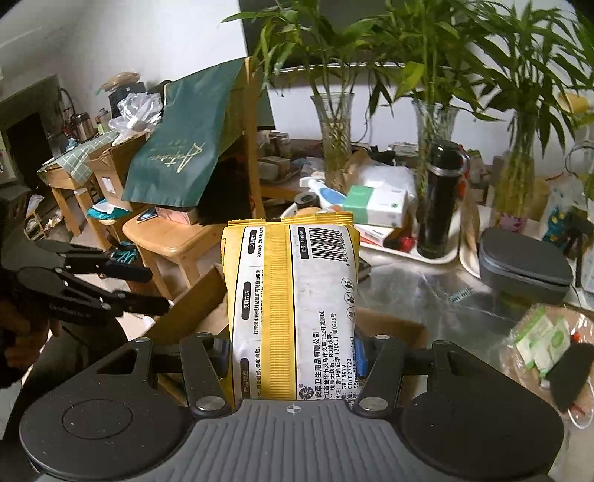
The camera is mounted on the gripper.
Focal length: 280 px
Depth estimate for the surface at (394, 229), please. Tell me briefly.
Close to 564 millimetres.

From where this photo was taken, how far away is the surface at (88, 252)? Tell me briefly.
The camera is 232 millimetres from the surface at (88, 252).

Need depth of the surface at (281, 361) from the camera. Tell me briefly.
I'd say 101 millimetres.

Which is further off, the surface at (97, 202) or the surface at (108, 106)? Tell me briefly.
I'd go with the surface at (108, 106).

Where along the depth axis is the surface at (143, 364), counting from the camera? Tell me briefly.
Depth: 69 millimetres.

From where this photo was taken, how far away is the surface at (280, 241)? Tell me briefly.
About 138 millimetres from the camera.

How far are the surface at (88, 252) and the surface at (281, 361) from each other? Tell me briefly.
Somewhere around 251 millimetres.

